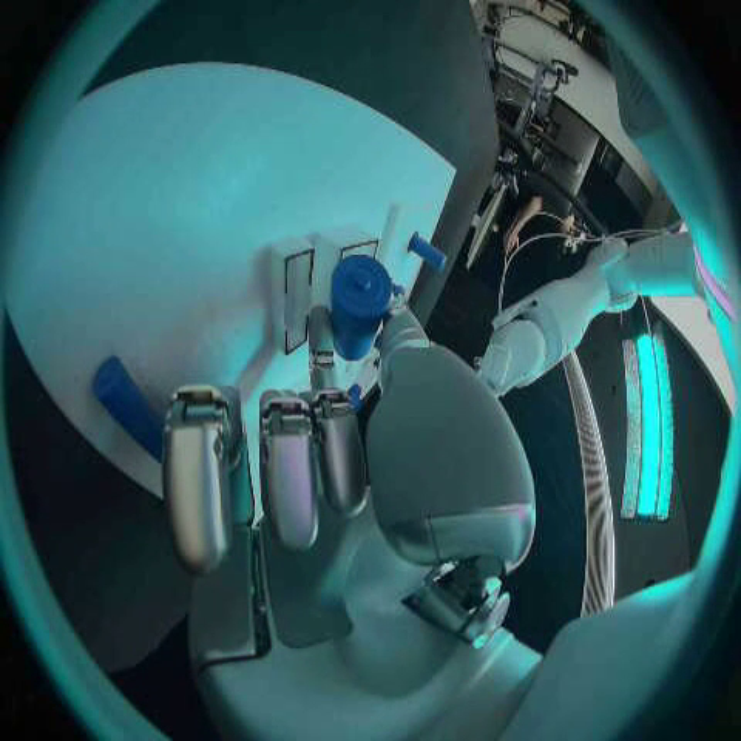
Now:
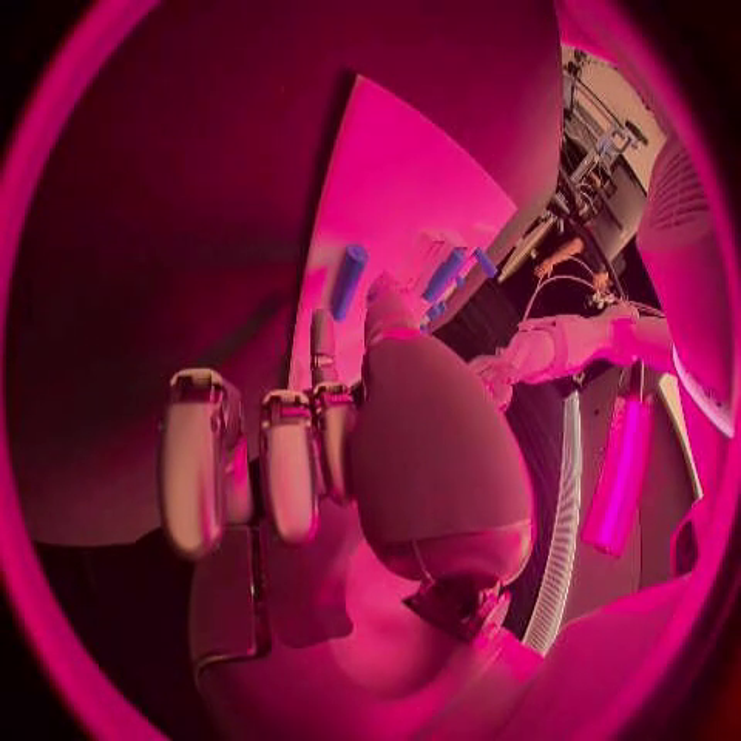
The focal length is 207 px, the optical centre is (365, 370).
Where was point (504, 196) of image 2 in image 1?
[427, 150]
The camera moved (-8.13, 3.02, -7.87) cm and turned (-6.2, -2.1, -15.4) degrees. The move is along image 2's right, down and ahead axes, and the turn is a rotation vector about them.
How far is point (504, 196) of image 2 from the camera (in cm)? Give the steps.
In image 1: (427, 150)
Lens distortion: too large to triangulate
Depth by eye ≈ 20.7 cm
